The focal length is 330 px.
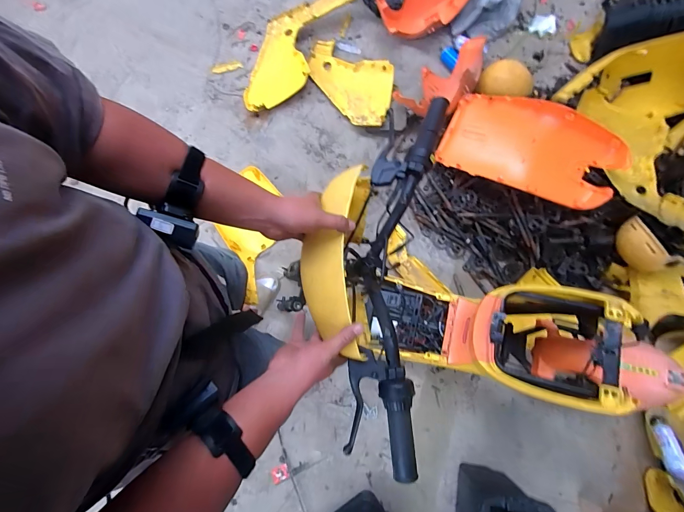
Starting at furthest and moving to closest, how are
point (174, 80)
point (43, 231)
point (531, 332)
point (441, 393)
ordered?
point (174, 80)
point (441, 393)
point (531, 332)
point (43, 231)

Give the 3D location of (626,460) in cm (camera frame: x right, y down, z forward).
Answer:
(98.6, 70.9, 112.9)

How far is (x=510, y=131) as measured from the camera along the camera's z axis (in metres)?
1.26

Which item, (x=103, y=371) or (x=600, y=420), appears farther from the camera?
(x=600, y=420)

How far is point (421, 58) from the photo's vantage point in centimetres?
160.9

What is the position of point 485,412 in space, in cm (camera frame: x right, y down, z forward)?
(53.5, 58.8, 122.1)

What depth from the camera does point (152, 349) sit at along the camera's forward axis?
0.952ft

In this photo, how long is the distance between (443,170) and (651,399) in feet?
3.33

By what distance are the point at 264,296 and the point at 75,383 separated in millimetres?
1132

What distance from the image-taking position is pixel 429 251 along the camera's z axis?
1.39 m

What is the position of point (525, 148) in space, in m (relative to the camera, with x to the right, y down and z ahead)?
(0.708, -0.414, 1.256)

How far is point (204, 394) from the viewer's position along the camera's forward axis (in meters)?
0.39

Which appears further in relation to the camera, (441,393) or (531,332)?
(441,393)

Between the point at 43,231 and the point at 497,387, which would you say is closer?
the point at 43,231

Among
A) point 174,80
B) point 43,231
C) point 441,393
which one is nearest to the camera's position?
point 43,231

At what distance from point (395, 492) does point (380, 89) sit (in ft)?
5.49

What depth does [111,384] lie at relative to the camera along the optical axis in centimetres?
23.5

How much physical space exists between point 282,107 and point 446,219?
0.91m

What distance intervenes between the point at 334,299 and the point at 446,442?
1.05 m

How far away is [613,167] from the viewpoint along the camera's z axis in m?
1.18

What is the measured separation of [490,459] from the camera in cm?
118.9

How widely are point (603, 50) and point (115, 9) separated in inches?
92.70

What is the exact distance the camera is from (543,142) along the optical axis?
4.016 feet
